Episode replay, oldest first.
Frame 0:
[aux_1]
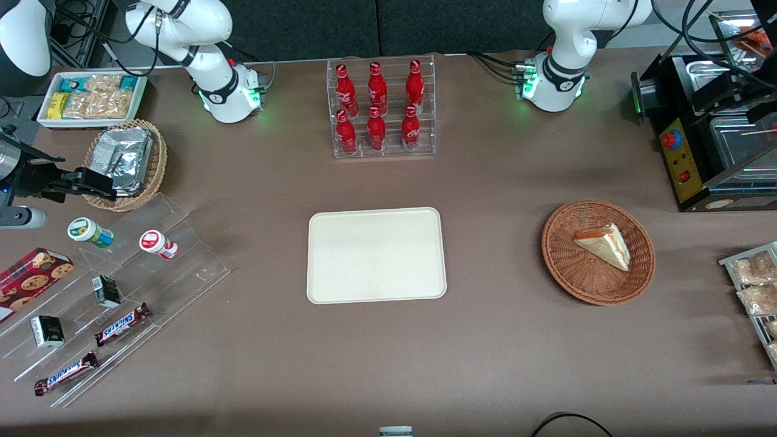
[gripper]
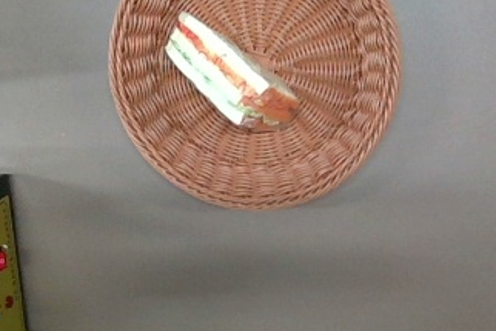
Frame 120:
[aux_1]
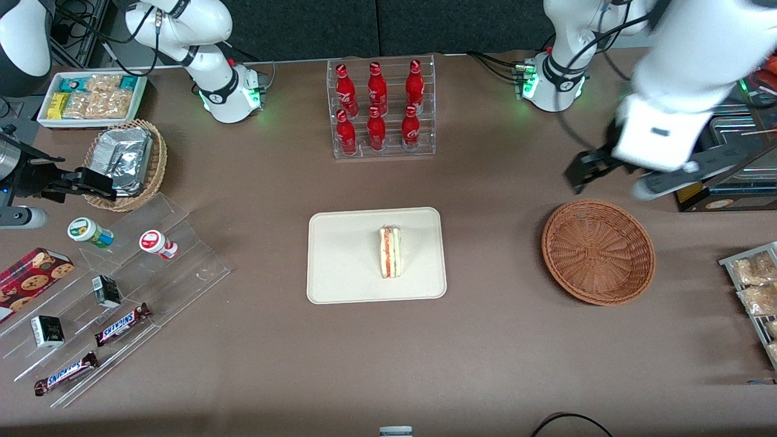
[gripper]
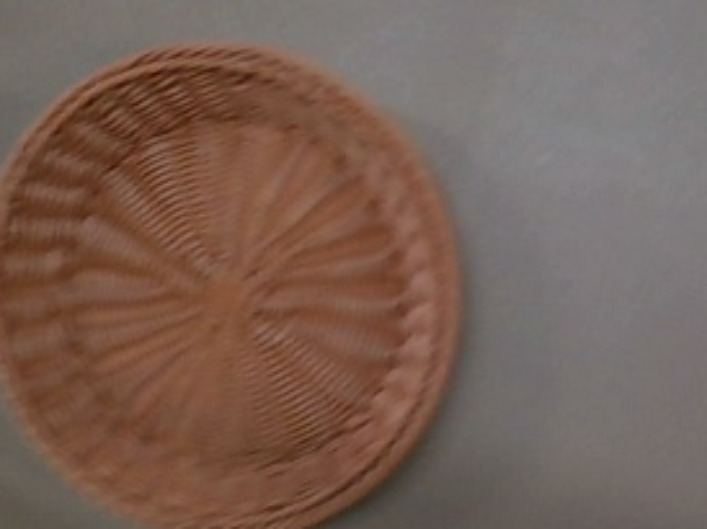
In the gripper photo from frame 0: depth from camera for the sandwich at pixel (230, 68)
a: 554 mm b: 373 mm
a: 554 mm
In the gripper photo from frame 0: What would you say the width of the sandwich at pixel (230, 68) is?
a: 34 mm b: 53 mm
b: 53 mm
